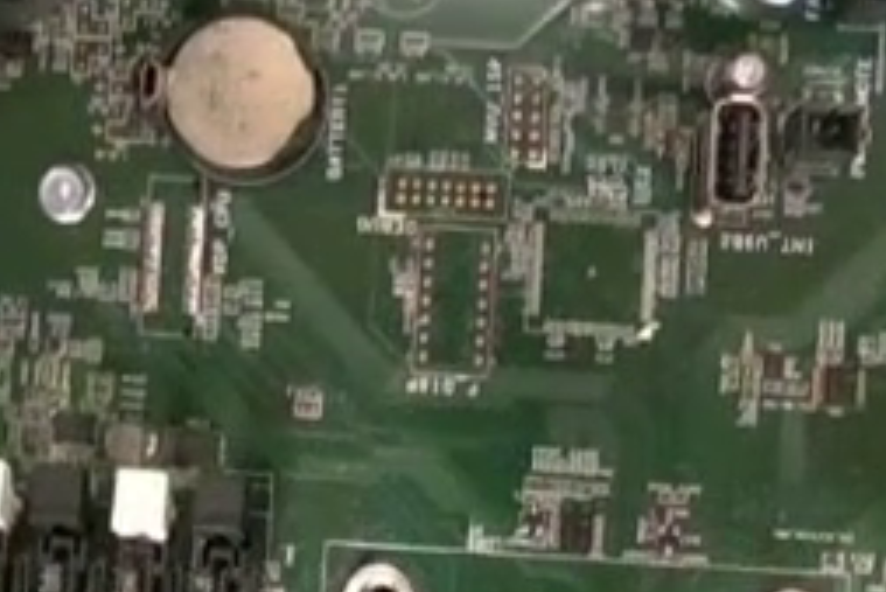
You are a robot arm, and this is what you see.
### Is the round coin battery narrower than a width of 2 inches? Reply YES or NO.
YES

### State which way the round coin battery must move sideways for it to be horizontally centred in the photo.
right

